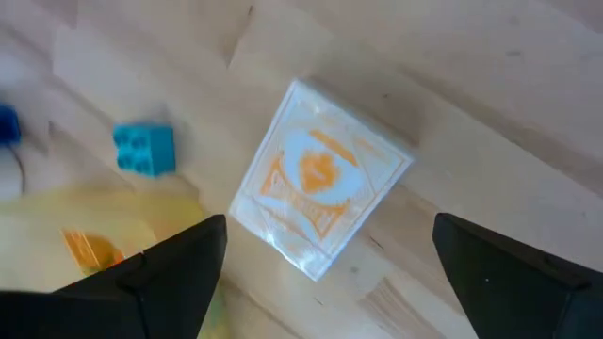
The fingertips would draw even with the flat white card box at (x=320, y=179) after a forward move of 1.8 inches.
